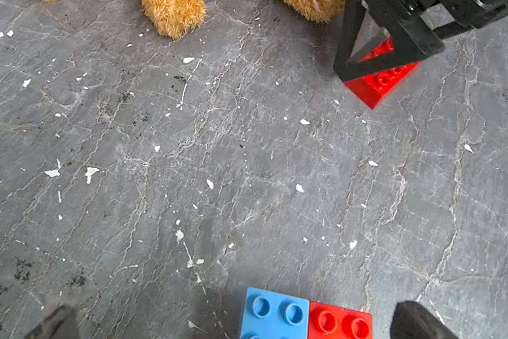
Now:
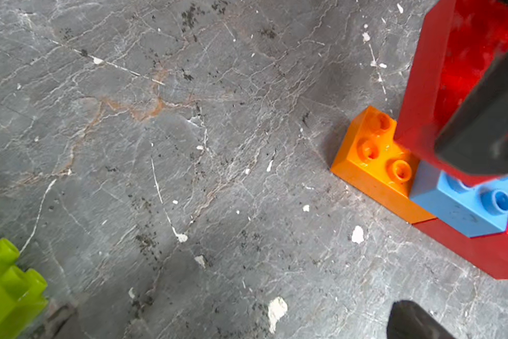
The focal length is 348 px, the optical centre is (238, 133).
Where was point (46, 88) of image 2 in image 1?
out of view
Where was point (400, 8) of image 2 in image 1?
[210, 184]
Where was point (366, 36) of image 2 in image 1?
[179, 234]
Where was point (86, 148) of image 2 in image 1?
out of view
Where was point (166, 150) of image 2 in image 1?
out of view
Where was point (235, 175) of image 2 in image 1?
out of view
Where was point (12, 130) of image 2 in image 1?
out of view
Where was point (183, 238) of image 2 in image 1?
out of view
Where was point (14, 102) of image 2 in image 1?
out of view
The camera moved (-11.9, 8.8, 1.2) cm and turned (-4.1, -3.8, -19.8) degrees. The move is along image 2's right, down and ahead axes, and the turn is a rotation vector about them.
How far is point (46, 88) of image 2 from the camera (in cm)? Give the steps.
Same point in image 1: out of view, so can't triangulate
Depth ≈ 17.0 cm
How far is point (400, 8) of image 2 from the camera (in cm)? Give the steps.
Same point in image 1: (210, 184)
Lens distortion: small, but non-square pixels can throw off triangulation
Depth ≈ 23.1 cm
